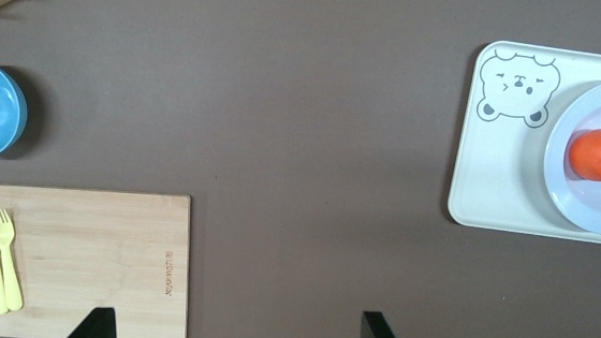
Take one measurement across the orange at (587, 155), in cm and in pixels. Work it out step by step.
Real span ≈ 6.4 cm
Endpoints: (587, 132), (587, 178)
Span in the image = 178 - 132 = 46 px
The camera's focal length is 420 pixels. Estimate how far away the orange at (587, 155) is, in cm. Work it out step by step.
Depth = focal length * real span / span in the image = 420 * 6.4 / 46 = 58.4 cm
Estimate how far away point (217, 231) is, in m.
0.621
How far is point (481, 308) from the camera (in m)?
0.631
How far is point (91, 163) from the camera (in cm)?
61.0
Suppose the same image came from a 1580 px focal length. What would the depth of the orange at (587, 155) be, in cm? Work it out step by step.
Depth = focal length * real span / span in the image = 1580 * 6.4 / 46 = 219.8 cm
